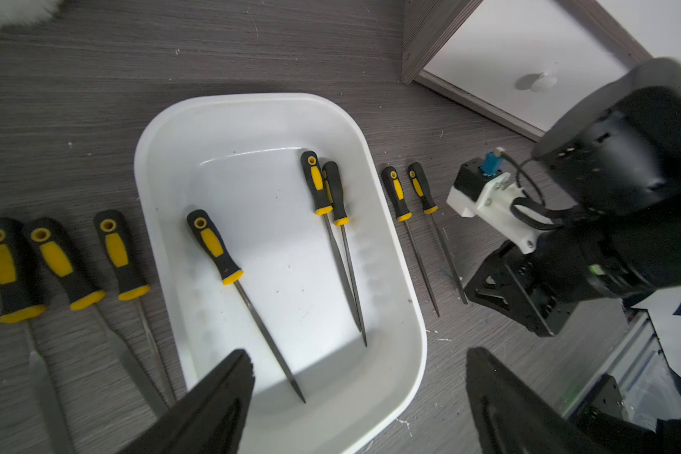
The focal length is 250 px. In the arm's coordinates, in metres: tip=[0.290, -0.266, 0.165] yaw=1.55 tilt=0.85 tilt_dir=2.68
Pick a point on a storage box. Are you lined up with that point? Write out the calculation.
Storage box: at (251, 98)
Going straight down, the gripper lands at: (281, 326)
Error right in the picture ≈ -0.044 m
Error up in the picture ≈ 0.156 m
Picture right, in the arm's axes = (cos(yaw), sin(yaw)) = (cos(1.55), sin(1.55)) = (0.021, 1.000)
Picture up, in the arm's axes = (-sin(yaw), cos(yaw)) = (-1.000, 0.021)
Move = error right × picture right + error up × picture up = -0.044 × (0.021, 1.000) + 0.156 × (-1.000, 0.021) = (-0.157, -0.041) m
Goal = tip + move = (0.290, -0.266) + (-0.157, -0.041) = (0.133, -0.307) m
Length of the move = √((-0.157)² + (-0.041)²) = 0.162 m
Lined up (within 0.02 m)? 0.162 ≥ 0.02, so no
